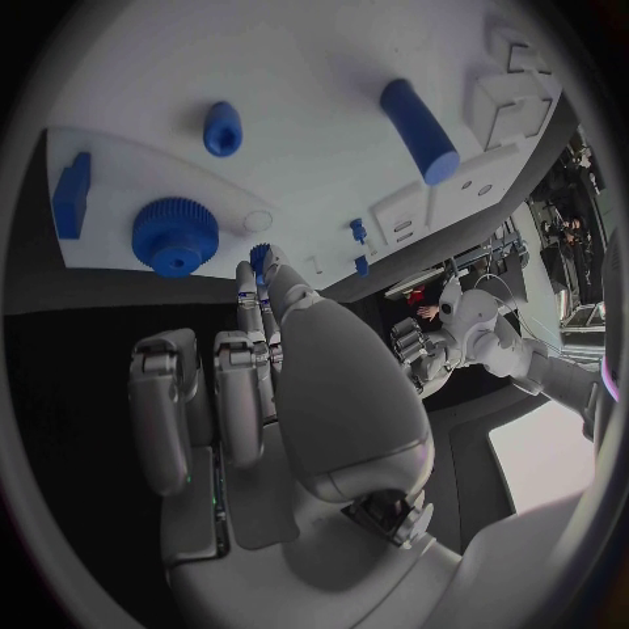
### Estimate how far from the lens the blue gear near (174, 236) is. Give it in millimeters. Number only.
83

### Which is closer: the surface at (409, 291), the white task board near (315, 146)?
white task board near (315, 146)

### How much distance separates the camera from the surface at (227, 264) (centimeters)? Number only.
16.4

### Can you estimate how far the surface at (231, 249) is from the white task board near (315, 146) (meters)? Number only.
0.107

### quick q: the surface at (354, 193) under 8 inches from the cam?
Yep.

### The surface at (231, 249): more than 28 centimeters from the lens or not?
Nope.

